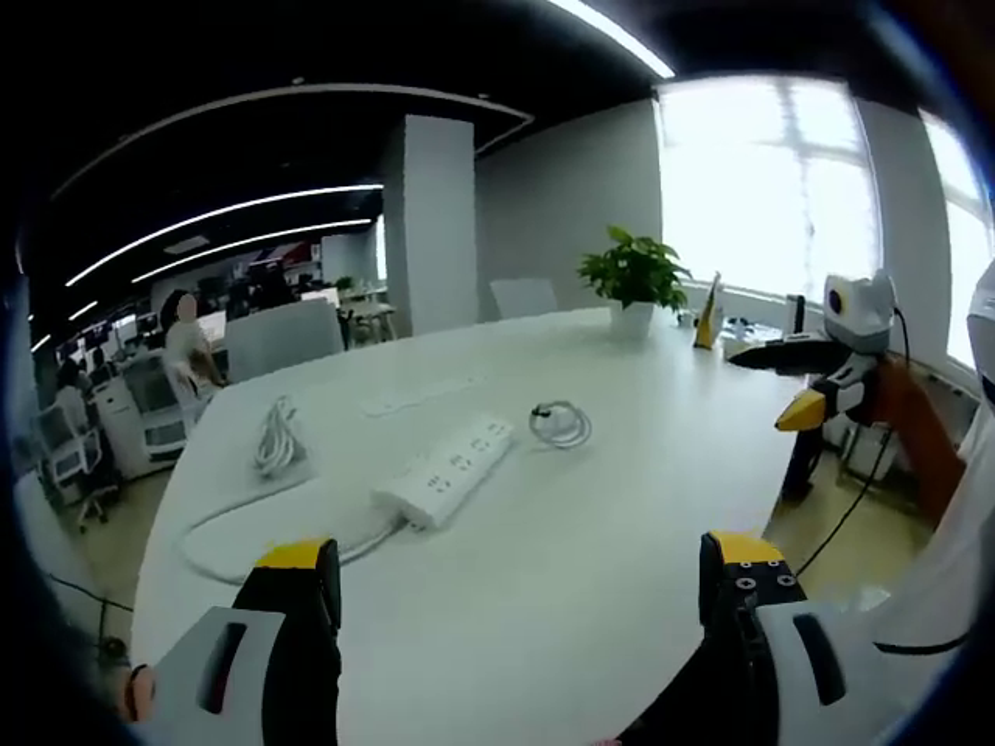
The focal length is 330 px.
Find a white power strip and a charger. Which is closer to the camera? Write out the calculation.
White power strip: at (445, 471), depth: about 35.1 cm
Charger: at (560, 420), depth: about 49.1 cm
Depths: 35.1 < 49.1
Closer to the camera: white power strip
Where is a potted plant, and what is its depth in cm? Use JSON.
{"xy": [636, 280], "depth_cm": 88.3}
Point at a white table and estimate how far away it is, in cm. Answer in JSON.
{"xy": [622, 515], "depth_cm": 31.1}
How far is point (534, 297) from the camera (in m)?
1.68
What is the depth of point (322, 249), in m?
4.67
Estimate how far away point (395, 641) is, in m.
0.18
